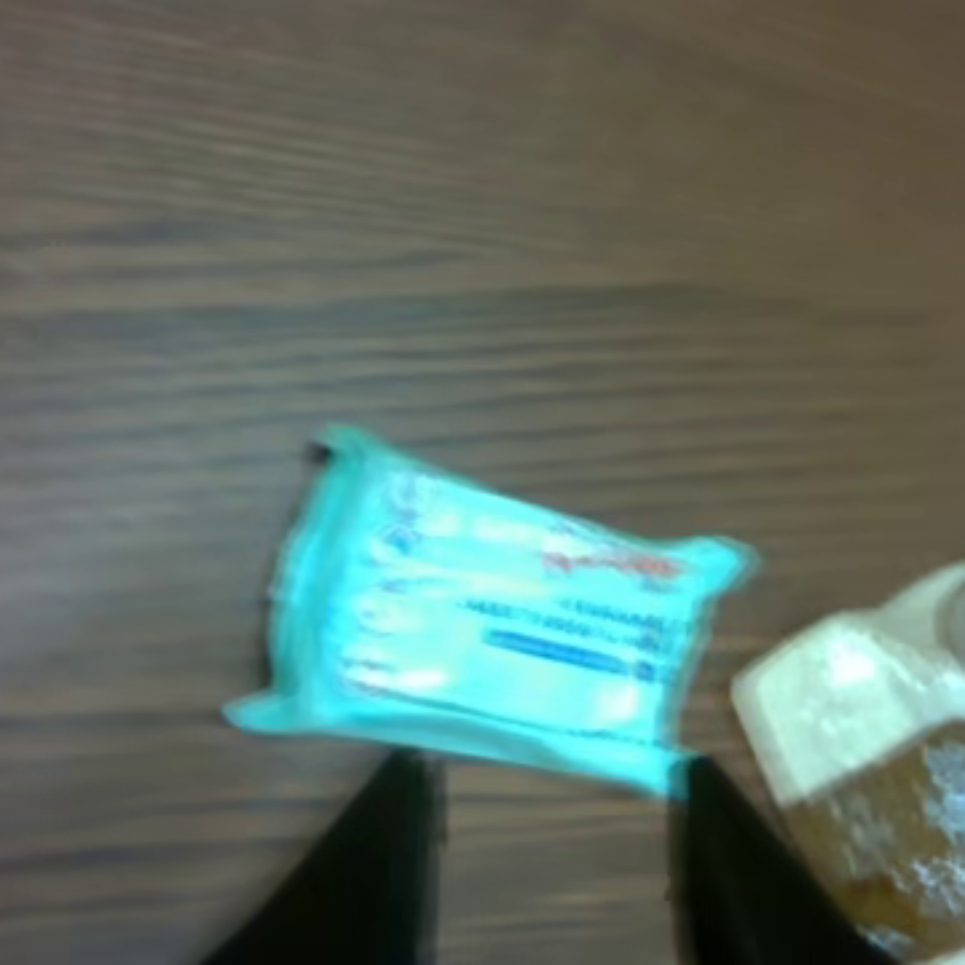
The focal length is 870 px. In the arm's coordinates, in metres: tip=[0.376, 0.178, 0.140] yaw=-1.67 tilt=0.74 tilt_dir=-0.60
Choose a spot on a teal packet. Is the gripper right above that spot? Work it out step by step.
Teal packet: pixel (491, 628)
Spot straight below the gripper: (351, 718)
Gap right in the picture ≈ 0.037 m
Gap up in the picture ≈ 0.024 m
Picture right, in the arm's axes = (cos(yaw), sin(yaw)) = (cos(-1.67), sin(-1.67)) = (-0.099, -0.995)
Picture up, in the arm's axes = (-sin(yaw), cos(yaw)) = (0.995, -0.099)
Move = gap right * picture right + gap up * picture up = 0.037 * (-0.099, -0.995) + 0.024 * (0.995, -0.099) = (0.020, -0.039) m
Target = tip + move = (0.376, 0.178) + (0.020, -0.039) = (0.396, 0.139) m
Length of the move = sqrt(0.020^2 + (-0.039)^2) = 0.044 m
Lined up (within 0.02 m)? 0.044 >= 0.02, so no
